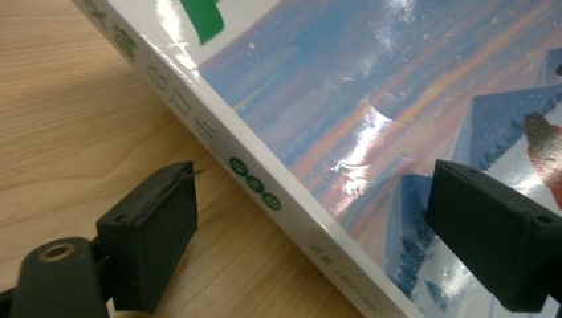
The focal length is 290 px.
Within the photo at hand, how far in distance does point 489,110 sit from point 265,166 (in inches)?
4.27

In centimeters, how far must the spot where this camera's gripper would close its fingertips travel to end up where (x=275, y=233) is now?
3.2

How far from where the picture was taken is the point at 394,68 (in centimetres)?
11.0

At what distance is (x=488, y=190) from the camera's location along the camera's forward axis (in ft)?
0.226

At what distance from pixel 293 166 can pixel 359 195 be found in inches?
0.92

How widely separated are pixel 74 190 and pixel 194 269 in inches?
2.12

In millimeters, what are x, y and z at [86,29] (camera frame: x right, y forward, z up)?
(-105, 153, 70)

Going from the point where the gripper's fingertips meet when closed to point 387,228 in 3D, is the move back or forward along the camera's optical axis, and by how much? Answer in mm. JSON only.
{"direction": "back", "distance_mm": 23}

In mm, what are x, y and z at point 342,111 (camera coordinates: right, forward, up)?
(21, 98, 16)

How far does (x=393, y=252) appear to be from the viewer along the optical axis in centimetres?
8.9

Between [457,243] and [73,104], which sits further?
[73,104]

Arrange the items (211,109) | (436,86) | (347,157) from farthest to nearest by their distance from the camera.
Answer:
(436,86), (347,157), (211,109)

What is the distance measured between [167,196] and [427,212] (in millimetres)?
77

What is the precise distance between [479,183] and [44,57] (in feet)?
0.595

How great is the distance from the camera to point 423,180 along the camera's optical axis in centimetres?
10.0

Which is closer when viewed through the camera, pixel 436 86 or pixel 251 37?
pixel 251 37

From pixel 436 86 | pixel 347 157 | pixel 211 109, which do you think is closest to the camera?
pixel 211 109

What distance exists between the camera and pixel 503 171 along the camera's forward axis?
113 millimetres

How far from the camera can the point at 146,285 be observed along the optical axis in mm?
61

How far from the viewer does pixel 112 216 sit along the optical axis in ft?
0.195

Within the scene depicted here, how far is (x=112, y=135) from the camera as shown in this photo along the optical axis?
125mm

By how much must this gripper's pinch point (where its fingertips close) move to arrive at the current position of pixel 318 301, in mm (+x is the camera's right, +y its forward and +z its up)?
(6, 5, -51)

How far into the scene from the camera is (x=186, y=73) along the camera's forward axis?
0.074 m

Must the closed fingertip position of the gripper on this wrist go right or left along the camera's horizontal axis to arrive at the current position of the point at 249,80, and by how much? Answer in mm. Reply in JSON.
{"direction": "left", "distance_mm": 19}

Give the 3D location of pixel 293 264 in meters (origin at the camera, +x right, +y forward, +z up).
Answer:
(0.005, 0.123, -0.045)

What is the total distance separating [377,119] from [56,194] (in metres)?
0.119

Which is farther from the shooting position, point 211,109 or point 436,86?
point 436,86
